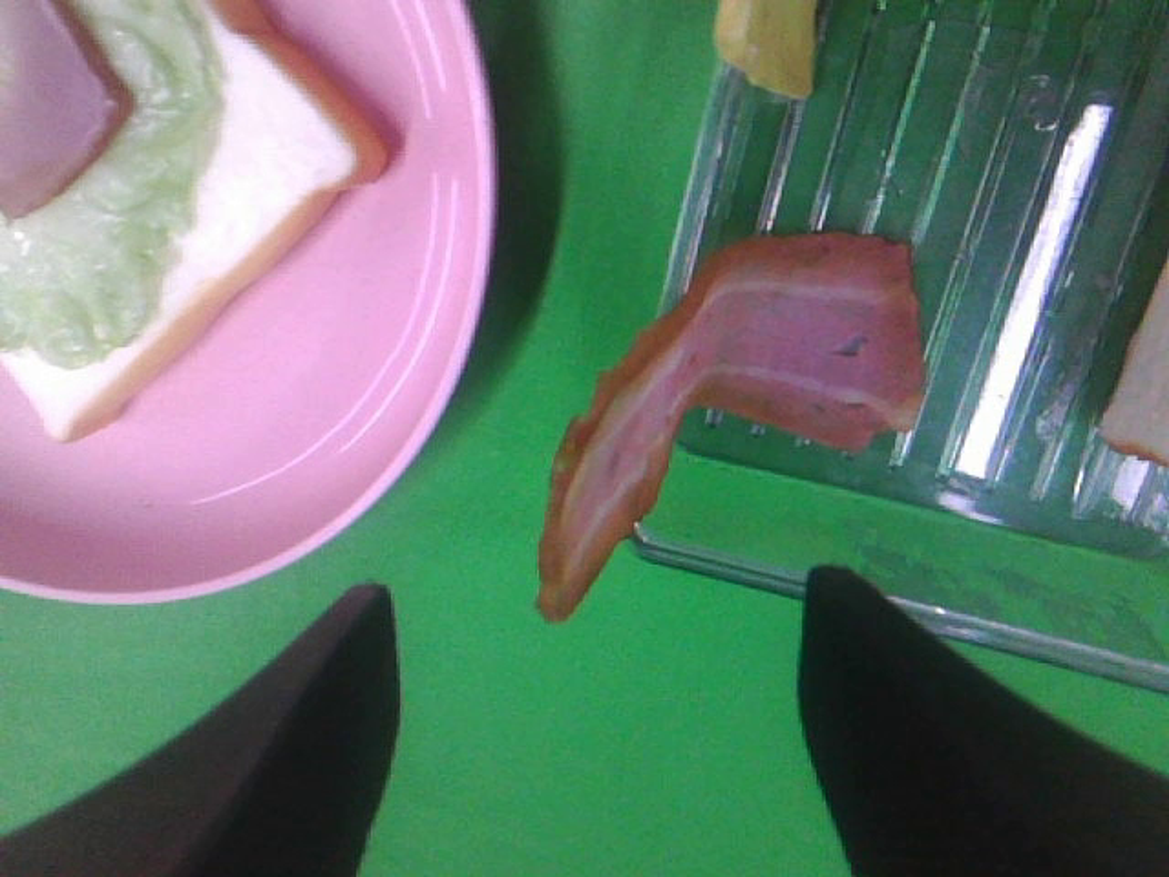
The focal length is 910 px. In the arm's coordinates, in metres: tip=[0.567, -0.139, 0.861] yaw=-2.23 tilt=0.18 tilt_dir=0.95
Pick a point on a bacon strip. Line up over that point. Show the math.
Bacon strip: pixel (789, 337)
Where the gripper would land: (620, 516)
Offset right in the image ≈ 0.029 m
Offset up in the image ≈ 0.018 m
Image right, in the arm's axes = (cos(yaw), sin(yaw)) = (cos(-2.23), sin(-2.23)) = (-0.612, -0.790)
Image up, in the arm's axes = (-sin(yaw), cos(yaw)) = (0.790, -0.612)
Move = offset right · image right + offset up · image up = 0.029 · (-0.612, -0.790) + 0.018 · (0.790, -0.612) = (-0.004, -0.034) m
Target = tip + move = (0.567, -0.139) + (-0.004, -0.034) = (0.563, -0.173) m
Distance to move = √((-0.004)² + (-0.034)²) = 0.034 m
Lined up already (within 0.02 m)? 0.034 ≥ 0.02, so no
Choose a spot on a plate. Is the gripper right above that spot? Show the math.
Plate: pixel (285, 421)
Where the gripper would land: (620, 516)
Offset right in the image ≈ -0.093 m
Offset up in the image ≈ -0.017 m (measured in the arm's xy plane; from this camera angle, the point appears above the landing spot)
Image right, in the arm's axes = (cos(yaw), sin(yaw)) = (cos(-2.23), sin(-2.23)) = (-0.612, -0.790)
Image up, in the arm's axes = (-sin(yaw), cos(yaw)) = (0.790, -0.612)
Move = offset right · image right + offset up · image up = -0.093 · (-0.612, -0.790) + (-0.017) · (0.790, -0.612) = (0.043, 0.084) m
Target = tip + move = (0.567, -0.139) + (0.043, 0.084) = (0.610, -0.055) m
Distance to move = √(0.043² + 0.084²) = 0.094 m
Lined up (within 0.02 m)? 0.094 ≥ 0.02, so no
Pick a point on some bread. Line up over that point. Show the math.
Bread: pixel (298, 145)
Where the gripper would land: (620, 516)
Offset right in the image ≈ -0.079 m
Offset up in the image ≈ 0.053 m
Image right, in the arm's axes = (cos(yaw), sin(yaw)) = (cos(-2.23), sin(-2.23)) = (-0.612, -0.790)
Image up, in the arm's axes = (-sin(yaw), cos(yaw)) = (0.790, -0.612)
Move = offset right · image right + offset up · image up = -0.079 · (-0.612, -0.790) + 0.053 · (0.790, -0.612) = (0.090, 0.030) m
Target = tip + move = (0.567, -0.139) + (0.090, 0.030) = (0.657, -0.109) m
Distance to move = √(0.090² + 0.030²) = 0.095 m
Lined up already (within 0.02 m)? 0.095 ≥ 0.02, so no
